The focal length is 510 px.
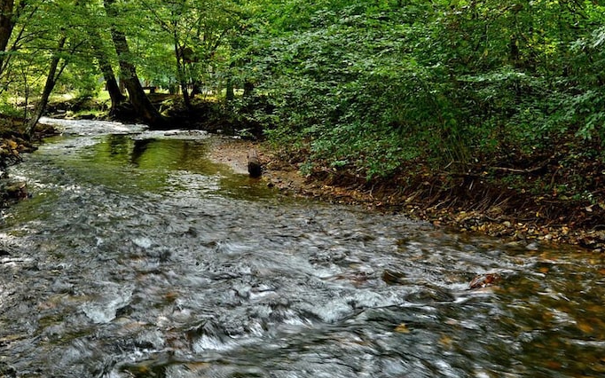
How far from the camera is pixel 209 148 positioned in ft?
52.2

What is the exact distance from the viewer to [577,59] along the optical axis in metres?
6.81

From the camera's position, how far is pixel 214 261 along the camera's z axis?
19.1ft

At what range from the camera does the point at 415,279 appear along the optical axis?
17.8 ft

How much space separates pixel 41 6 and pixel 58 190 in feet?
16.8

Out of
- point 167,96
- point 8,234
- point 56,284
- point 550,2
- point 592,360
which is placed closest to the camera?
point 592,360

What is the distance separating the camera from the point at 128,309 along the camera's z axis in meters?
4.42

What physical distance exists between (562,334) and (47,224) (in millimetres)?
6197

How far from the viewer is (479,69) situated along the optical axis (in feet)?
25.5

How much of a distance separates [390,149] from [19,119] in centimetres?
1632

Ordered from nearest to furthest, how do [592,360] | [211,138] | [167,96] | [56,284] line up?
[592,360], [56,284], [211,138], [167,96]

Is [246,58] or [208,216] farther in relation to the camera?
[246,58]

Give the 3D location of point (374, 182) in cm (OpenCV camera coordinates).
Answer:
(126, -14, 944)

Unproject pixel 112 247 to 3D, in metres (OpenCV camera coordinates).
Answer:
(-2.38, 0.72, 6.10)

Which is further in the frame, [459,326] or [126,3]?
[126,3]

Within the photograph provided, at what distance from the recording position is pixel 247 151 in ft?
50.5

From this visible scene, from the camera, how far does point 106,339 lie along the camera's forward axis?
12.7 feet

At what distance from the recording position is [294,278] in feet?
17.8

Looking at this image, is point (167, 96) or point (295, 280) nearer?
point (295, 280)

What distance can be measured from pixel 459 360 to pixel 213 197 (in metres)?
6.11

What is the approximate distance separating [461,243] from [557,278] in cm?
135

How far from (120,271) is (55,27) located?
8.99m

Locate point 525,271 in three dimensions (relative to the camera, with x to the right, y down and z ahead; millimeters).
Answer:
(2254, 840, 5609)
